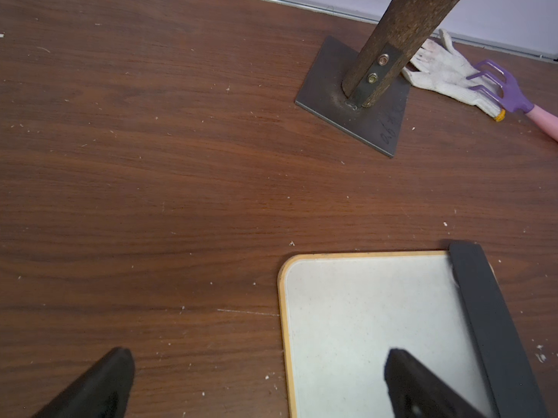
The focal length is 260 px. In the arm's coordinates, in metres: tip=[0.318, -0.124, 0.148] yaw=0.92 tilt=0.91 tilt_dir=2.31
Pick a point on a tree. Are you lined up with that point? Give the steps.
Tree: pixel (403, 27)
Where the gripper would land if it went straight down: (224, 336)
Gap right in the picture ≈ 0.148 m
Gap up in the picture ≈ 0.247 m
Picture right, in the arm's axes = (cos(yaw), sin(yaw)) = (cos(0.92), sin(0.92)) = (0.606, 0.796)
Picture up, in the arm's axes = (-sin(yaw), cos(yaw)) = (-0.796, 0.606)
Move = gap right · picture right + gap up · picture up = 0.148 · (0.606, 0.796) + 0.247 · (-0.796, 0.606) = (-0.107, 0.267) m
Target = tip + move = (0.318, -0.124) + (-0.107, 0.267) = (0.211, 0.143) m
Distance to move = √((-0.107)² + 0.267²) = 0.288 m
Lined up (within 0.02 m)? 0.288 ≥ 0.02, so no
